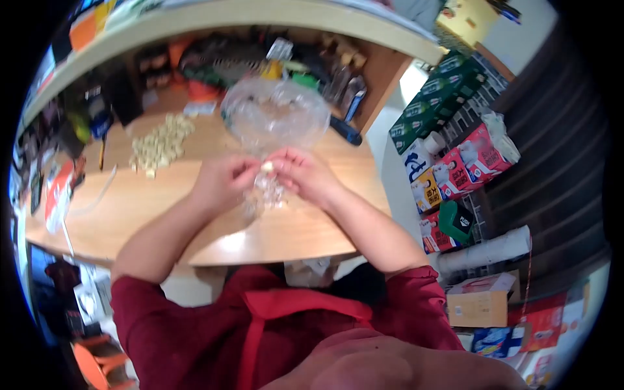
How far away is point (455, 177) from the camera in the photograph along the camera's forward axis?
1.03 m

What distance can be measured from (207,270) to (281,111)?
0.84 metres

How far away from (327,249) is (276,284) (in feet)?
0.76

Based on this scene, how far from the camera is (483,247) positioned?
89.0cm

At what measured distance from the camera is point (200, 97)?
39.3cm

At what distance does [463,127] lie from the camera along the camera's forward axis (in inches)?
42.90

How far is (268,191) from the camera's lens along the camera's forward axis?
35.8cm

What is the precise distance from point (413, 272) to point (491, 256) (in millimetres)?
1103

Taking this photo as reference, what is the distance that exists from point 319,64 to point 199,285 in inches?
41.53

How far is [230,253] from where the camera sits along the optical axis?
0.30 meters

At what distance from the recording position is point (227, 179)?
9.59 inches

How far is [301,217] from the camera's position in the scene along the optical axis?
1.163 ft

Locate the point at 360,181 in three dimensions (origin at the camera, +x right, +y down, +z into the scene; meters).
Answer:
(0.099, -0.037, 0.417)

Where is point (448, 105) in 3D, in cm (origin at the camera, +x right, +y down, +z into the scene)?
(97.8, -67.7, 109.0)

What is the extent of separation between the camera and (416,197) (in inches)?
55.06

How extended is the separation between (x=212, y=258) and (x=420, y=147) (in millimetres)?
1515

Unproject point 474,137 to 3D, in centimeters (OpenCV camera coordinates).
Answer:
(96.1, -36.9, 85.9)

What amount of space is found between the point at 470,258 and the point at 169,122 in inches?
62.47
